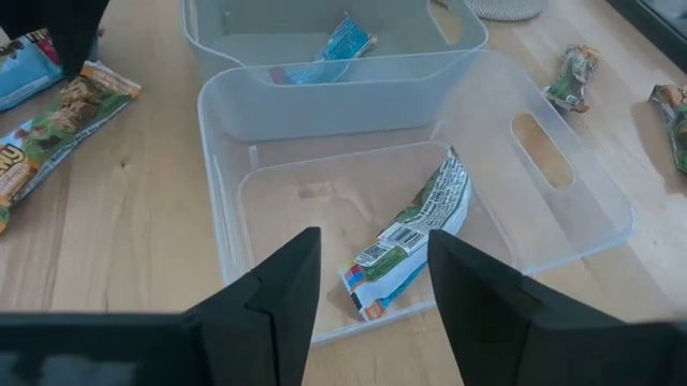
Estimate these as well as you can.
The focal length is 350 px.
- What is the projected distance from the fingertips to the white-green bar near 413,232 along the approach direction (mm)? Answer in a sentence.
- Looking down the gripper's axis, the fingertips are behind the white-green bar near 413,232 by 86mm.
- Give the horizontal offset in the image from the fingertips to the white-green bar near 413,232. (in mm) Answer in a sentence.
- The off-center distance of the white-green bar near 413,232 from the gripper centerline is 31mm to the right.
